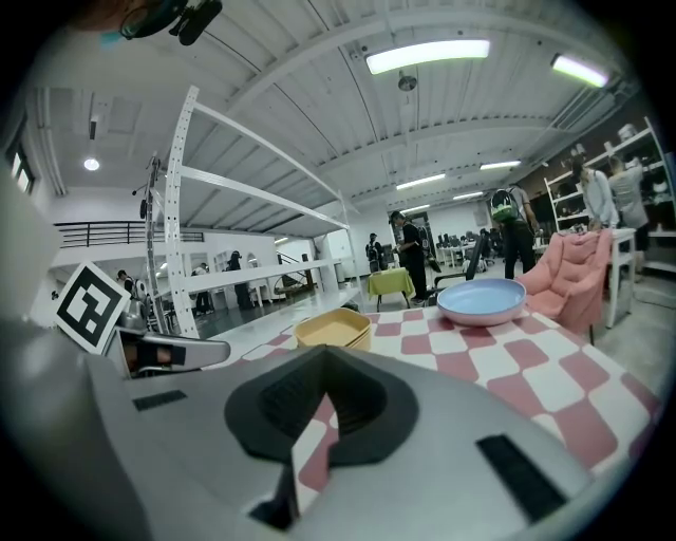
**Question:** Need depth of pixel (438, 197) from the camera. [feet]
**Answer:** That's 13.7 feet.

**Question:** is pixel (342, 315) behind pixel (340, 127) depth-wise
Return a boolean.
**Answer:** false

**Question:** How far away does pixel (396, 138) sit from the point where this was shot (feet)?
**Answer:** Looks like 7.0 feet.

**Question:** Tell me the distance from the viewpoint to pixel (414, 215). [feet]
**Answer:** Roughly 15.0 feet.

